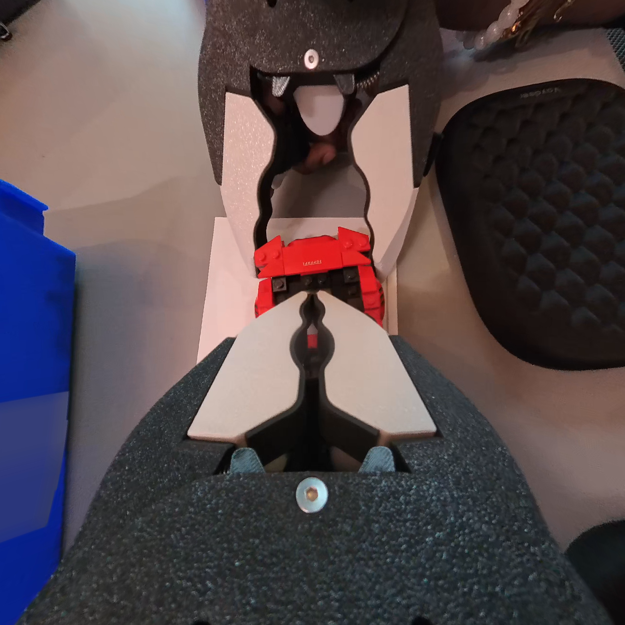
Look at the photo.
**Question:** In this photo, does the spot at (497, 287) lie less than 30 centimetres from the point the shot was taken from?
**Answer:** Yes.

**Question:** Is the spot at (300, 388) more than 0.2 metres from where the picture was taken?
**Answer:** No.

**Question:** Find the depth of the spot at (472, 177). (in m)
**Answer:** 0.162 metres, roughly.

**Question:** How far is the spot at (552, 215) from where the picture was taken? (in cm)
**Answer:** 15.1 centimetres from the camera.

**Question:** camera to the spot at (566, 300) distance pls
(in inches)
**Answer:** 5.6 inches or so.

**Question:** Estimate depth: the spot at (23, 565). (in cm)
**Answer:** It's roughly 13.1 centimetres from the lens.

